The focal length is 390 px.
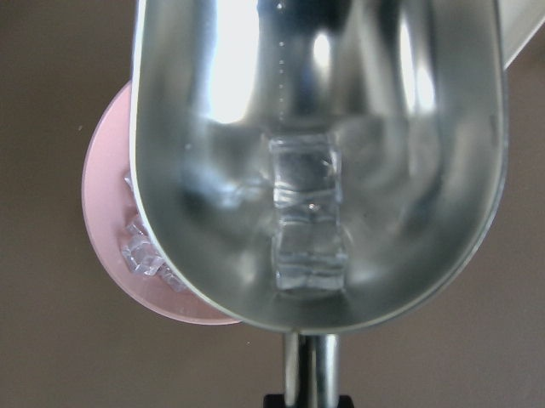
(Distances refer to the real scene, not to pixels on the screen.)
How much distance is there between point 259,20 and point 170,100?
0.04m

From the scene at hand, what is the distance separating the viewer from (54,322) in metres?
0.37

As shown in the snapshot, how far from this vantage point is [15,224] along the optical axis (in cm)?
39.5

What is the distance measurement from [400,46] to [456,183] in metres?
0.05

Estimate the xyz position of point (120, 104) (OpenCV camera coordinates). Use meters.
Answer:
(-0.112, -0.072, 0.289)

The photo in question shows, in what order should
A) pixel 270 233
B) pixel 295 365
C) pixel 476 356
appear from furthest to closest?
pixel 476 356 → pixel 270 233 → pixel 295 365

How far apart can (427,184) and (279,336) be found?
23.0cm

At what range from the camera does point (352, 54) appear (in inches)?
5.57

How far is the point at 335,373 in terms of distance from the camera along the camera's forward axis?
109mm

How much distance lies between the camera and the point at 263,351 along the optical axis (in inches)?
13.13

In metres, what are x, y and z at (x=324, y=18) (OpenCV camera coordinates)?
(0.018, -0.065, 0.139)

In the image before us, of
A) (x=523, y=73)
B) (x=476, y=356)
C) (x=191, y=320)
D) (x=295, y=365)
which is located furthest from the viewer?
(x=523, y=73)

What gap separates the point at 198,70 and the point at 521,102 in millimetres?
306

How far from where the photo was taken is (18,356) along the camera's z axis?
0.37 meters

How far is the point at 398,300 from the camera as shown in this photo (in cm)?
12.3

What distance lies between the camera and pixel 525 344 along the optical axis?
0.992 feet

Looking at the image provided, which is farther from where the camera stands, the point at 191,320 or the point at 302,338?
the point at 191,320

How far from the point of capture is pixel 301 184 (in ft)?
0.44

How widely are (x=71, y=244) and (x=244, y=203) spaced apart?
1.004 feet

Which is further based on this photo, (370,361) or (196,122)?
(370,361)

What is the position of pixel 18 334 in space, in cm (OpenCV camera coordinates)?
(-24.4, 12.6, 37.5)

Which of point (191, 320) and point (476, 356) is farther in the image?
point (476, 356)

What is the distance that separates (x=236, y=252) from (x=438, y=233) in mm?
70
